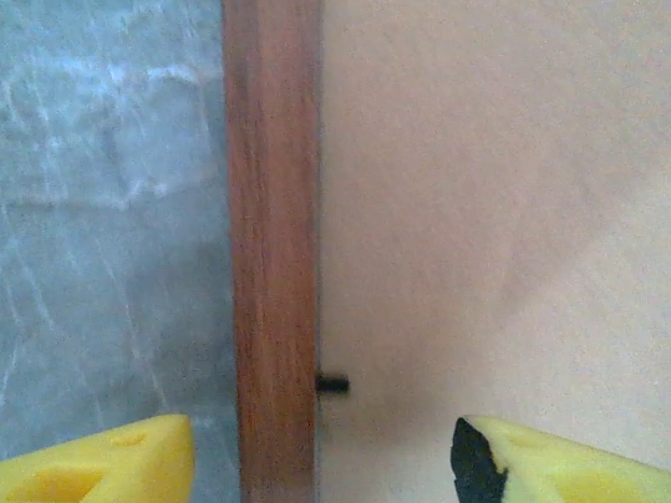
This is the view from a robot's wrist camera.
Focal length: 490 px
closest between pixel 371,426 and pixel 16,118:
pixel 16,118
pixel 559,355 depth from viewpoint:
11.1 cm
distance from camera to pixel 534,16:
9.6 cm
